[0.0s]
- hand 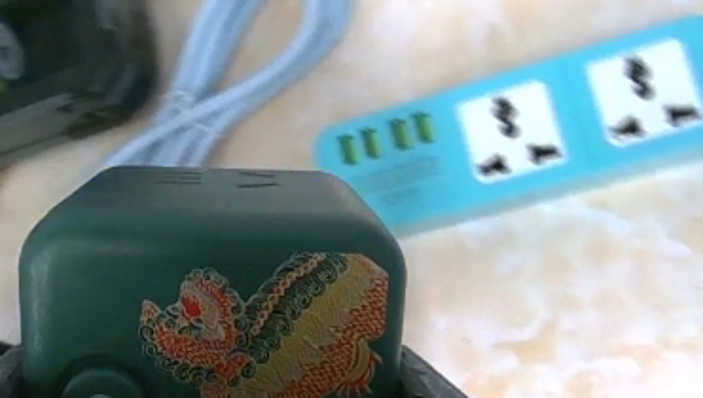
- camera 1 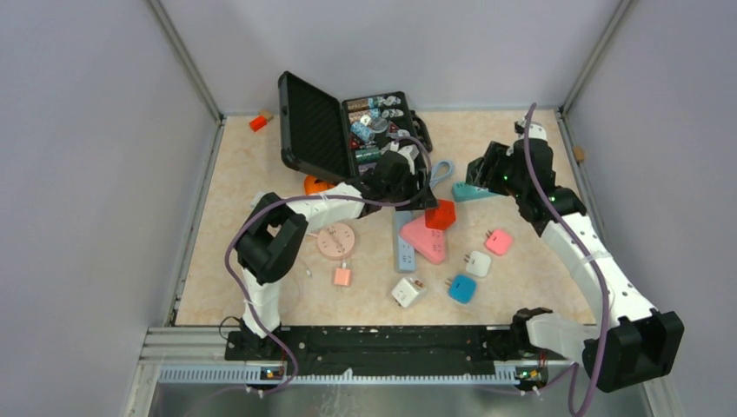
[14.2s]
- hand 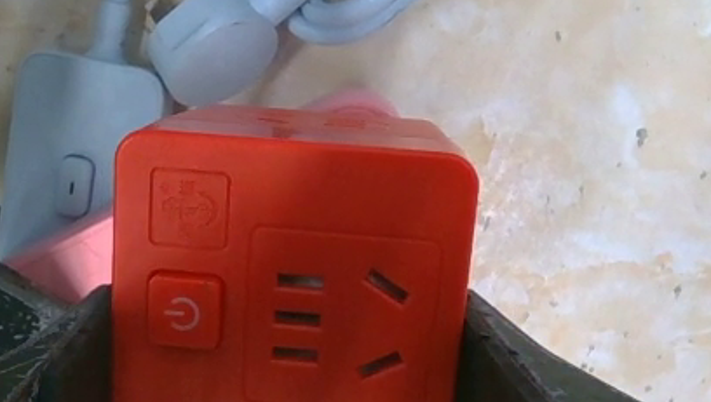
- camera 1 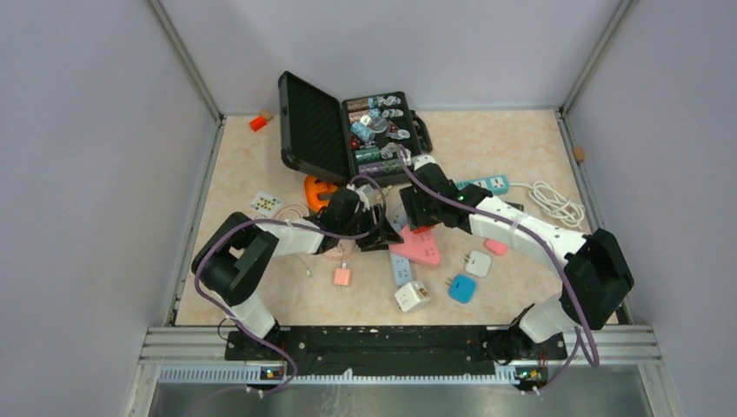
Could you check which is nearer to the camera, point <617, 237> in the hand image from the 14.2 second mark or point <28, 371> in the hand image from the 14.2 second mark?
point <28, 371> in the hand image from the 14.2 second mark
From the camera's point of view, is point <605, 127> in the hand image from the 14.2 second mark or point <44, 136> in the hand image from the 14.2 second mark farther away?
point <605, 127> in the hand image from the 14.2 second mark
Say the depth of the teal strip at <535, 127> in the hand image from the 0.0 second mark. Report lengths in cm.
33.0 cm
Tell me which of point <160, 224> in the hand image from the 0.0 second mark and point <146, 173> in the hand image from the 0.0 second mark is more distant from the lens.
point <146, 173> in the hand image from the 0.0 second mark
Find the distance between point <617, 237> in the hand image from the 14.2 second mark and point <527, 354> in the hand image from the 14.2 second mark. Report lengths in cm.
16.7 cm
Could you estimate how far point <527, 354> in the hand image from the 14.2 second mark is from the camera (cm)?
10.9 cm
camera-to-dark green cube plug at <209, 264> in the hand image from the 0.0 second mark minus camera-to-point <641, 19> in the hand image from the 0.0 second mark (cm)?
-24.4 cm
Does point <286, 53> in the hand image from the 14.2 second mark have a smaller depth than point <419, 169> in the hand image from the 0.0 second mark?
yes
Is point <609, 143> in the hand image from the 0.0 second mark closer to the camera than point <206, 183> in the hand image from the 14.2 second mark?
no
